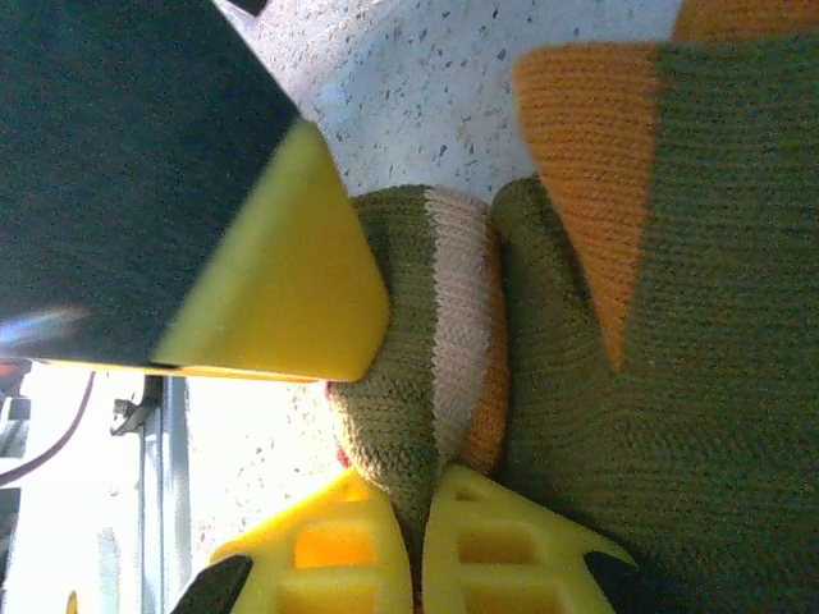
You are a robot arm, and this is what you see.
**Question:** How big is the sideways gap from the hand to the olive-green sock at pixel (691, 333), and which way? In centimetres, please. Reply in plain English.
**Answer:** The lateral offset of the olive-green sock at pixel (691, 333) from the gripper fingertips is 3.9 cm right.

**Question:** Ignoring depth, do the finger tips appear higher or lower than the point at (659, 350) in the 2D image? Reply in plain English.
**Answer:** The finger tips are lower in the 2D image.

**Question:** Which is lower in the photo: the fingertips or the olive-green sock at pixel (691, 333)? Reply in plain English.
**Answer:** The fingertips are lower in the photo.

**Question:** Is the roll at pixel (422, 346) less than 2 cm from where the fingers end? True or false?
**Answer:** False.

